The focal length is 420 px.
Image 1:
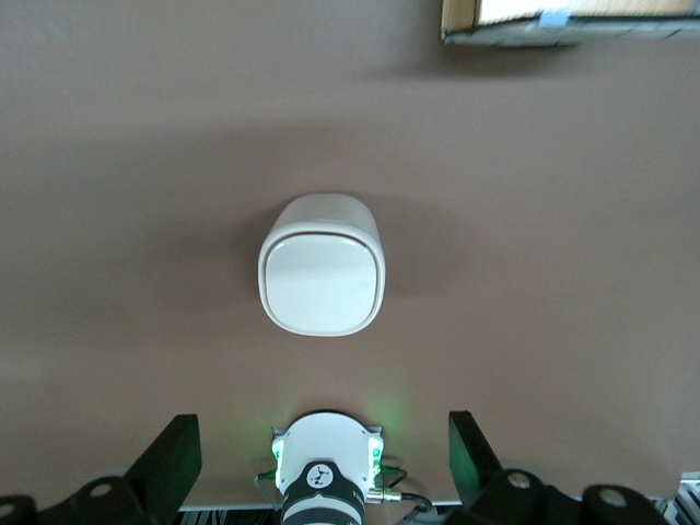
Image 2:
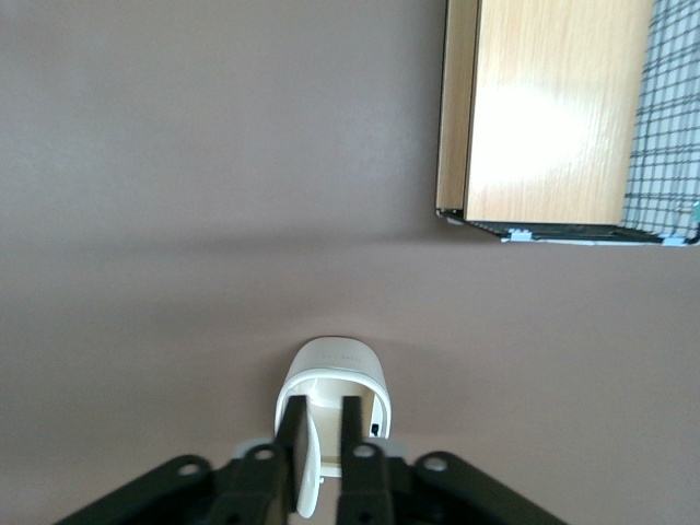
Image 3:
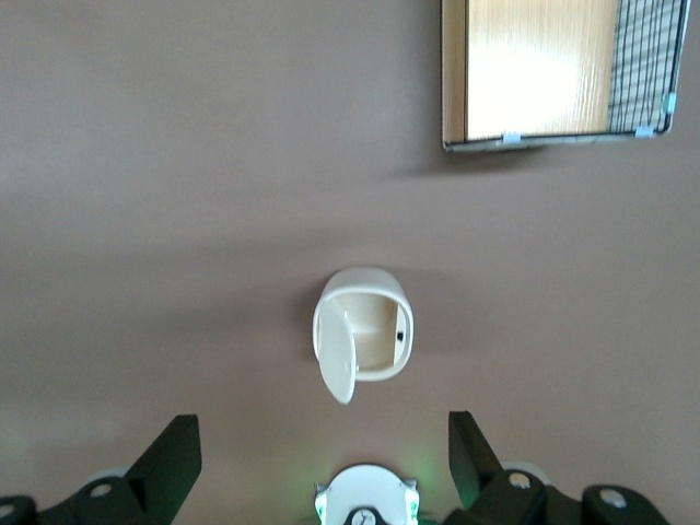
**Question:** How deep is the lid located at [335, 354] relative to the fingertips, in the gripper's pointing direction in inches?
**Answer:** The lid located at [335, 354] lies ahead of the gripper tips, along the gripper axis, by 15.5 inches.

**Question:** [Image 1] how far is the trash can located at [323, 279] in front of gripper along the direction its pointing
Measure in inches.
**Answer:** The along-axis distance from the fingertips to the trash can located at [323, 279] works out to 11.2 inches.

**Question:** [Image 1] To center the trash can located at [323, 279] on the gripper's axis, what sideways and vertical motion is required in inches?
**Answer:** To aim the arm at the trash can located at [323, 279], jog it 1.0 inches to the left and 0.0 inches up.

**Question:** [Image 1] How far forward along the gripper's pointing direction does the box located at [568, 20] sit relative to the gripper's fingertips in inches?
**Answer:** The box located at [568, 20] lies ahead of the gripper tips, along the gripper axis, by 4.3 inches.

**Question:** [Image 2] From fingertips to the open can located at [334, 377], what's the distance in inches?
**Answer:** The straight-line distance between the gripper tips and the open can located at [334, 377] is 12.8 inches.

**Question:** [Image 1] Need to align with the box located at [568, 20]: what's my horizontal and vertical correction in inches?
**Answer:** To center the box located at [568, 20] on the tool axis, the gripper moves 5.2 inches to the right and 7.1 inches up.

